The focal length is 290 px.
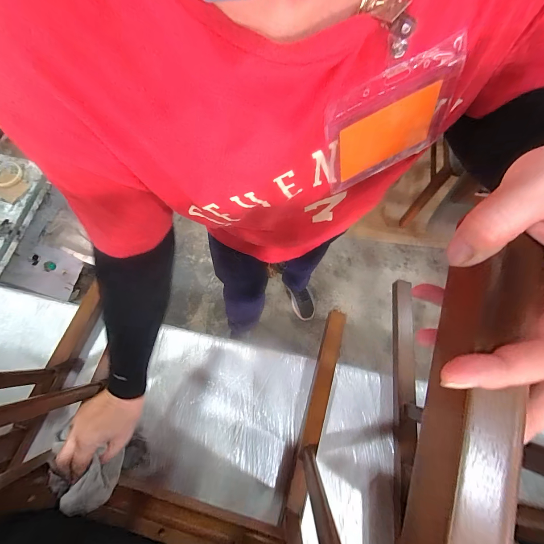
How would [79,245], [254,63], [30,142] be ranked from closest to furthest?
[254,63], [30,142], [79,245]

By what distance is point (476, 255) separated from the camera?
154mm

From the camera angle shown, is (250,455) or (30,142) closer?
(30,142)

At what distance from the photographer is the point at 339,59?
0.173m

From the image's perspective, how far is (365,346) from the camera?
1.312 m

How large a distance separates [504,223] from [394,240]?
1521mm

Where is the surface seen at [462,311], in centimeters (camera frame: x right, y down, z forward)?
(10.5, 2.2, 16.1)

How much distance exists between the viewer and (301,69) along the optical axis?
0.174 meters

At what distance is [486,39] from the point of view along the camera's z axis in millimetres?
194

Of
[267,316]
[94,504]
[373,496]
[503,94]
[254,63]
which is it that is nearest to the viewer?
[254,63]

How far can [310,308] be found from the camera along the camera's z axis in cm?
135.2

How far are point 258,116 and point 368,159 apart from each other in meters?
0.100

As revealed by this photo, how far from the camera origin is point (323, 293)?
1392 millimetres

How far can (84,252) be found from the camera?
1.067 metres

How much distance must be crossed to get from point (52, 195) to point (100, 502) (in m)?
0.935

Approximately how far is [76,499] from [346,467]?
43.5cm

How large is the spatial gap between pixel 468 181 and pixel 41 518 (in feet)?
4.733

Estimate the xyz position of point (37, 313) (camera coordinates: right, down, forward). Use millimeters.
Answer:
(-519, 92, 643)

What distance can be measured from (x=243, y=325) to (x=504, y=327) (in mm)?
988

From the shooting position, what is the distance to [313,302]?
1372mm

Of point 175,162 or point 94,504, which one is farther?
point 94,504

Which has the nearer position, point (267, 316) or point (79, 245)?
point (79, 245)

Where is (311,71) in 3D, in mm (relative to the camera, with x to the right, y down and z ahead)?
(24, -121, 175)
